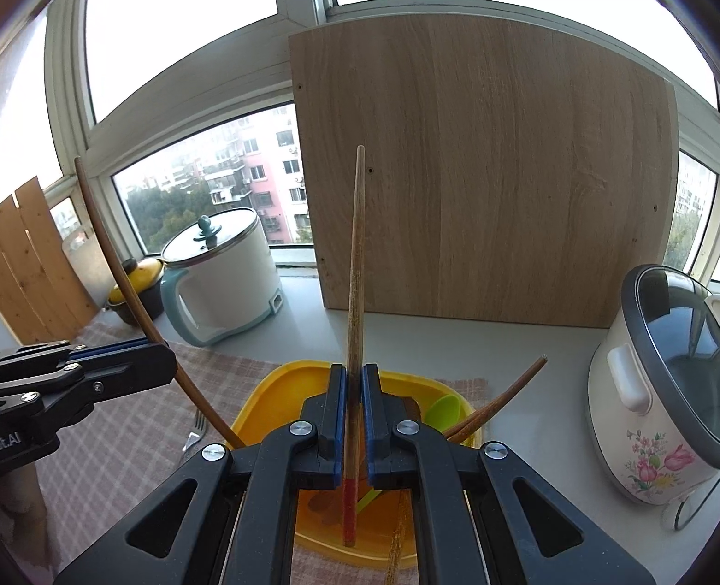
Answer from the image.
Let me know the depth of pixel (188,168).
496 mm
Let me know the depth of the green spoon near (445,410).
156 mm
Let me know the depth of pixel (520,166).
267 mm
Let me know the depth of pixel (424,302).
396 mm
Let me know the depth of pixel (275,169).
472 mm
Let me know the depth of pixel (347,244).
380 mm
